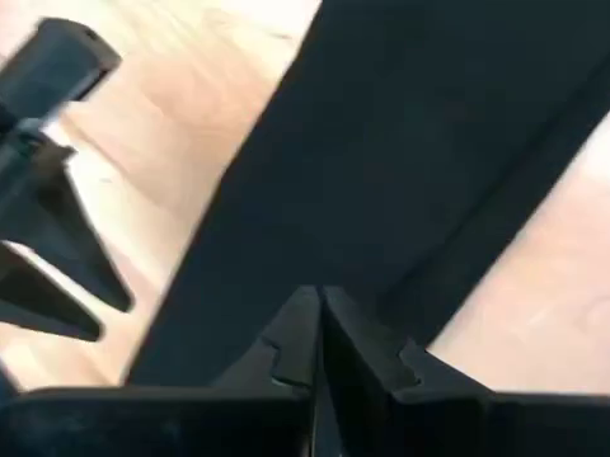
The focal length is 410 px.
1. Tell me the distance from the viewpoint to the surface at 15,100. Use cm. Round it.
About 13 cm.
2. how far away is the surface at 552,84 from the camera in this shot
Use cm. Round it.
Roughly 16 cm from the viewpoint.
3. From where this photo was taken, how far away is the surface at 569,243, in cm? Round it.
Around 17 cm.
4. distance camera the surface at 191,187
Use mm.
The surface at 191,187 sits about 233 mm away.
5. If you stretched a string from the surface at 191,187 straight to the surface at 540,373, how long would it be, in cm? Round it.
19 cm
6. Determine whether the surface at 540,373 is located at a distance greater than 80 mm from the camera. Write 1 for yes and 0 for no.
1
